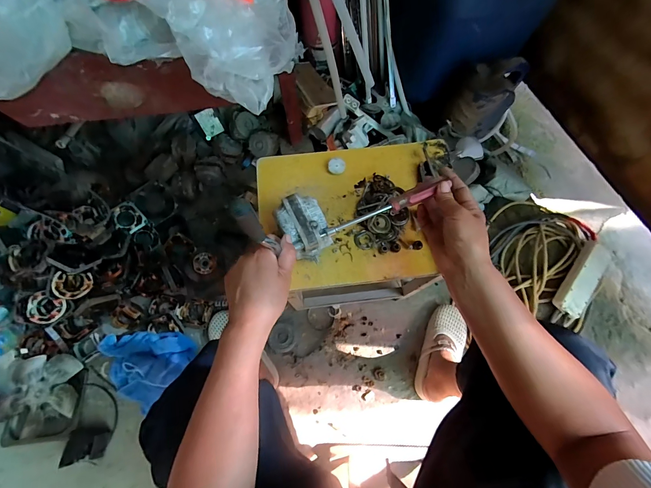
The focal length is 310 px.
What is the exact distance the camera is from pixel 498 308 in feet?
1.133

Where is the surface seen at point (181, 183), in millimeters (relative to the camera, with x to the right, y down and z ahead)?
(-418, -177, 912)

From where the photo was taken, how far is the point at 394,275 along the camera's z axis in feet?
1.598

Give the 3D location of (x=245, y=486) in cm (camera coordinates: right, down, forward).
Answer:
(-8.1, 24.4, 31.6)

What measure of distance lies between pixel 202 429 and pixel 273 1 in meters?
0.464

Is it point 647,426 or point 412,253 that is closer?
point 412,253

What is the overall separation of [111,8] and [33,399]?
2.886 ft

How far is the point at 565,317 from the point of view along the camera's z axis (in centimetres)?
86.9

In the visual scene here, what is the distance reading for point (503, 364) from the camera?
350 millimetres

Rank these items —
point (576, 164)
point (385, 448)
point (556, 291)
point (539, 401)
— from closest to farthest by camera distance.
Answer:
point (539, 401) → point (385, 448) → point (556, 291) → point (576, 164)

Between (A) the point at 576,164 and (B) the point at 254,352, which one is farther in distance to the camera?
(A) the point at 576,164

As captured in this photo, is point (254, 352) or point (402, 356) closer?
point (254, 352)

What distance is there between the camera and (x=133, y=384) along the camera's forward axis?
2.525 ft

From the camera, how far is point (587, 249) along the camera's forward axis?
90.6cm

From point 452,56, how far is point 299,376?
91.9 cm

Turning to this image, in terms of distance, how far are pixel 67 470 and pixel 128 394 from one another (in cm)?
20.0

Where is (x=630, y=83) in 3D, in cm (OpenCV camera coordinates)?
(70.7, -37.3, 72.9)

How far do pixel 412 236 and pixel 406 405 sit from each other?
525mm

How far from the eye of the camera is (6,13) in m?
0.277

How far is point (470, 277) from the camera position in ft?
1.168

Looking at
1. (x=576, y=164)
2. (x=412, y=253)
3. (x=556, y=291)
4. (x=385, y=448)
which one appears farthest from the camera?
(x=576, y=164)

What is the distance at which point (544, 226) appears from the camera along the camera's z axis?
3.127 ft

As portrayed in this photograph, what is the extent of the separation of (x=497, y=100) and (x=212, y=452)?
0.990 m
